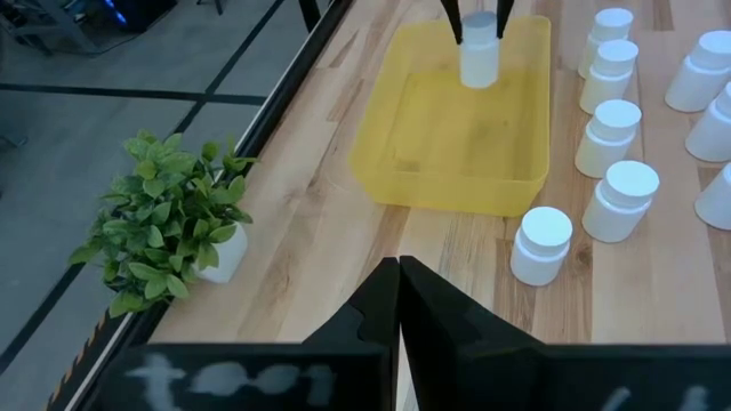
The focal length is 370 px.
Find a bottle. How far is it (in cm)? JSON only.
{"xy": [625, 190], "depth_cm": 28.2}
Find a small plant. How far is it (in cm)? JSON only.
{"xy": [171, 212], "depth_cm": 31.8}
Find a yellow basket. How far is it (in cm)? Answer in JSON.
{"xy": [450, 153], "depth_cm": 43.0}
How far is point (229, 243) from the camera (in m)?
0.372
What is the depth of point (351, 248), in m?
0.387
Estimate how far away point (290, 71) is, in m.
0.575
